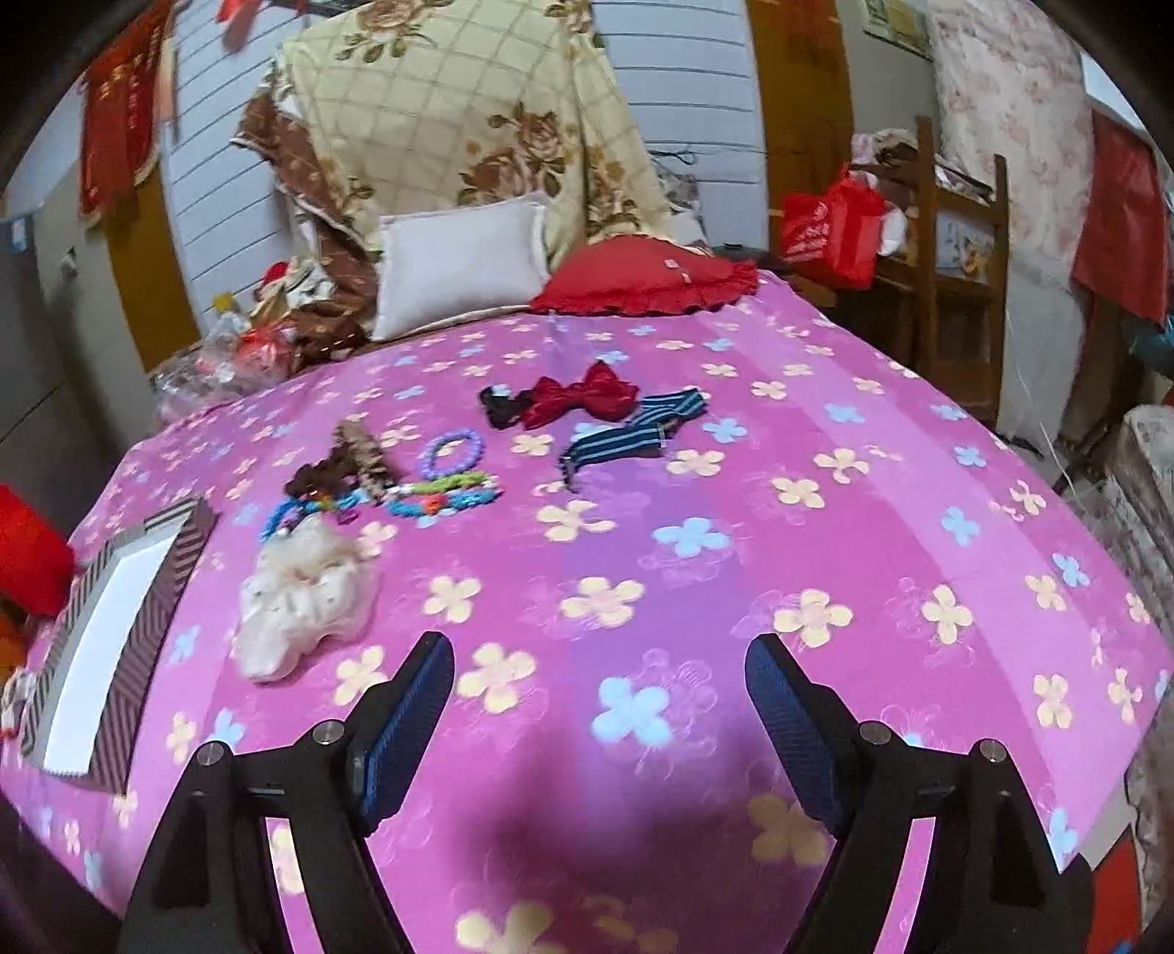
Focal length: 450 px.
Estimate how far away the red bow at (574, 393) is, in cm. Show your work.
Real size ≈ 10.0 cm
Edges: (532, 397), (637, 388)
Apparent size = √((637 − 532)² + (397 − 388)²) = 105 px
Depth = focal length × real size ÷ apparent size = 450 × 10.0 ÷ 105 = 42.9 cm
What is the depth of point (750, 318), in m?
0.596
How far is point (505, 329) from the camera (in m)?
0.669
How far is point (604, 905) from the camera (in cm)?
13.0
